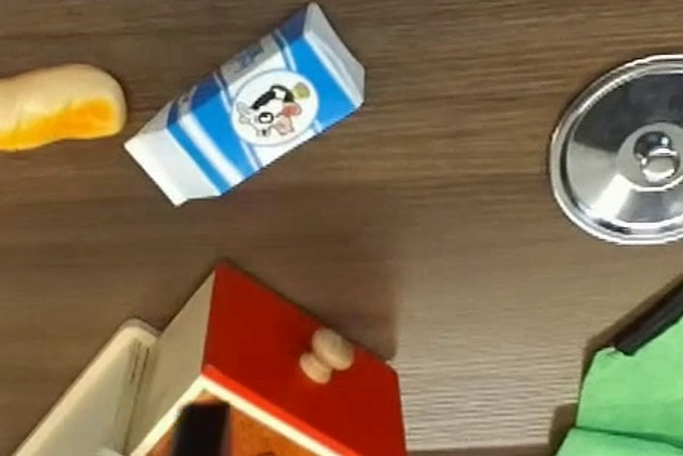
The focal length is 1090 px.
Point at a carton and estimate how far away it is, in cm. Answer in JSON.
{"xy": [268, 107], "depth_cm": 46.3}
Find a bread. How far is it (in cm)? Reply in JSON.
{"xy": [15, 112], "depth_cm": 48.6}
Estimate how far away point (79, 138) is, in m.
0.516
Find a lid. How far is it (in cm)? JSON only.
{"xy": [655, 171], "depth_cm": 51.2}
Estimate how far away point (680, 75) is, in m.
0.483
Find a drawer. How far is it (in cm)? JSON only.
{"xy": [357, 413], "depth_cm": 53.8}
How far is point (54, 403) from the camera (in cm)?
61.6
